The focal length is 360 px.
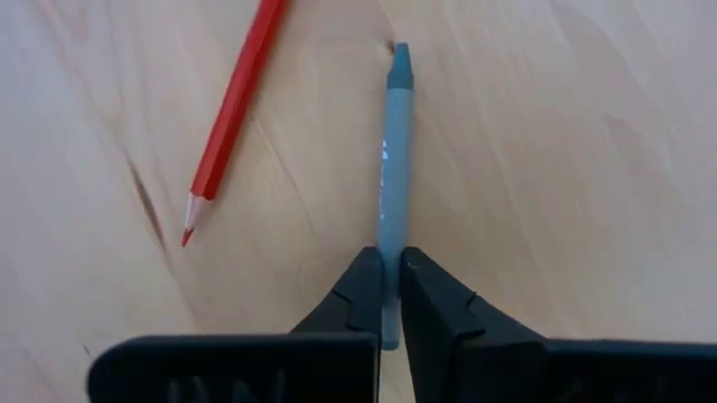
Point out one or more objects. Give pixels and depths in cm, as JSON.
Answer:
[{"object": "grey-blue crayon", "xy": [394, 168], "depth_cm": 9.7}, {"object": "red pencil", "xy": [234, 106], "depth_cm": 9.7}]

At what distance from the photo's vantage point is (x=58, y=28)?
0.320 feet

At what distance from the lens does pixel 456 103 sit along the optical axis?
0.099 m

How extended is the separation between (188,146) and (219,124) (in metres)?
0.011

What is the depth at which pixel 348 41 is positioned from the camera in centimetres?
9.8

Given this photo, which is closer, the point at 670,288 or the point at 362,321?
the point at 362,321

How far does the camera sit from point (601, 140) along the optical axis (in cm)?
10.0

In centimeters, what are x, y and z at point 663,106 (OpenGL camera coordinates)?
(8.4, 2.8, -10.0)

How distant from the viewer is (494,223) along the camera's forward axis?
10.1 centimetres

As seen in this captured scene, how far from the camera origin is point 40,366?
0.104m

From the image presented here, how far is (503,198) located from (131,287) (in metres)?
0.108

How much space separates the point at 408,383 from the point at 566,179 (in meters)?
0.073

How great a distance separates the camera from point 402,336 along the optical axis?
0.103 meters

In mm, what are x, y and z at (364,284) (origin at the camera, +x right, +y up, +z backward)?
(1, -17, -78)

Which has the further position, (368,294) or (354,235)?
(354,235)

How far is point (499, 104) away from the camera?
9.9 centimetres
